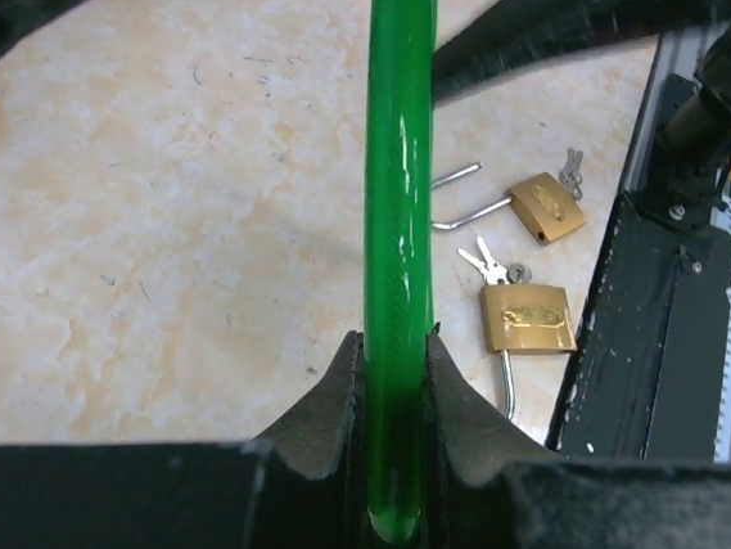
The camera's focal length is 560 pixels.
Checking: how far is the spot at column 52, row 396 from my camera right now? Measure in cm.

33.3 centimetres

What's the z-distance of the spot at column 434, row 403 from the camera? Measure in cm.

9.5 centimetres

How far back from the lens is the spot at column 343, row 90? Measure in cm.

47.9 centimetres

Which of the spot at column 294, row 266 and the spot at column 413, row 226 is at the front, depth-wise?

the spot at column 413, row 226

